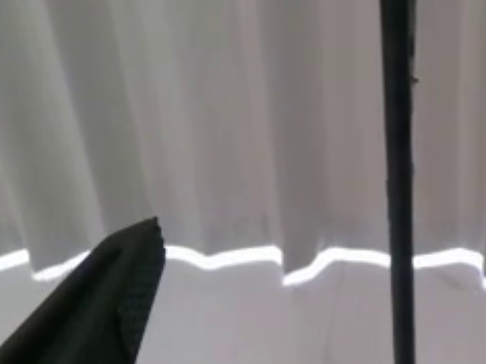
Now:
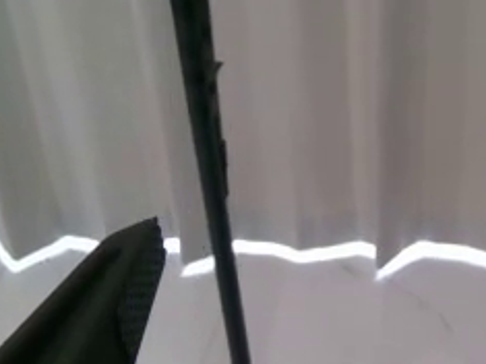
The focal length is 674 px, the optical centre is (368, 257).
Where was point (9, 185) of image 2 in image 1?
[104, 198]
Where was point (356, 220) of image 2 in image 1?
[458, 226]
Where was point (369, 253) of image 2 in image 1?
[472, 261]
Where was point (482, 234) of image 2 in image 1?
out of view
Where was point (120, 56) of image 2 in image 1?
[226, 65]
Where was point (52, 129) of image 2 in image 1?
[150, 140]
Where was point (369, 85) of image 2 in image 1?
[485, 92]
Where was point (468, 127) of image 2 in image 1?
out of view
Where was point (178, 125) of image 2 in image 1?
[284, 135]
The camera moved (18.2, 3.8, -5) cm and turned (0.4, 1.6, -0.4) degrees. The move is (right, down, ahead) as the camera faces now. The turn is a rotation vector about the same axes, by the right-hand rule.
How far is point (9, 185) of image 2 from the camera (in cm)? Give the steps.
Same point in image 1: (104, 198)
Lens distortion: too large to triangulate
Depth ≈ 142.2 cm
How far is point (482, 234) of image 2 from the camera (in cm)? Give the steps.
Same point in image 1: out of view, so can't triangulate
Depth ≈ 147.3 cm
